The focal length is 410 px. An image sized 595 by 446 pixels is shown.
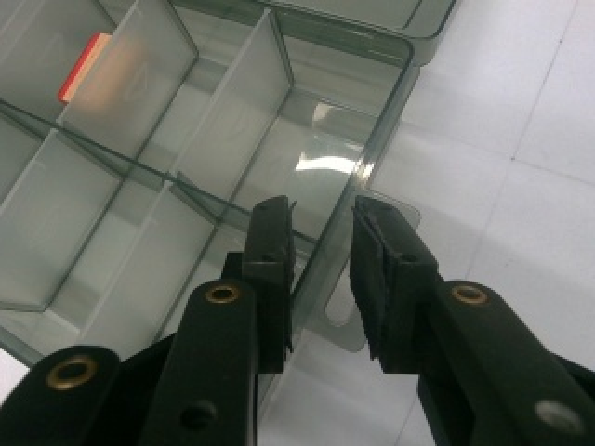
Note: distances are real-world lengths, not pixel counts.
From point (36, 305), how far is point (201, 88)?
0.109 metres

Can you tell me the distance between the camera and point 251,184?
156mm

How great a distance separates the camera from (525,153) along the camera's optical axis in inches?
5.66

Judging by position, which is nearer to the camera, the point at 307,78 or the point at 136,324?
the point at 136,324

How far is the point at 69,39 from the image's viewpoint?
0.171m

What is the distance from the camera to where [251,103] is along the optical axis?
14.0cm

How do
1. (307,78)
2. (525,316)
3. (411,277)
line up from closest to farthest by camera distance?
(411,277)
(525,316)
(307,78)

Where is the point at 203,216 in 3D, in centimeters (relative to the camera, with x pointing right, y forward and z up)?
(-3.3, 14.0, 0.2)

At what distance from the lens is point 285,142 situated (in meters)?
0.159

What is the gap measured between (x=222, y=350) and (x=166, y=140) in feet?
0.433

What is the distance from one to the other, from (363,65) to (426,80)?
2.5cm

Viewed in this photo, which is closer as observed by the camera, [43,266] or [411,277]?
[411,277]

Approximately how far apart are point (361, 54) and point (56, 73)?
0.134 metres

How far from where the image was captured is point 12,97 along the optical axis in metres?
0.160

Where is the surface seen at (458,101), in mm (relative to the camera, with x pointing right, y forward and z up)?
(61, 153, 46)

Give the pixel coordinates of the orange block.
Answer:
(86, 62)

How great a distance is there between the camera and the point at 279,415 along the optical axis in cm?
13.2

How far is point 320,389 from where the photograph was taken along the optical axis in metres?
0.133
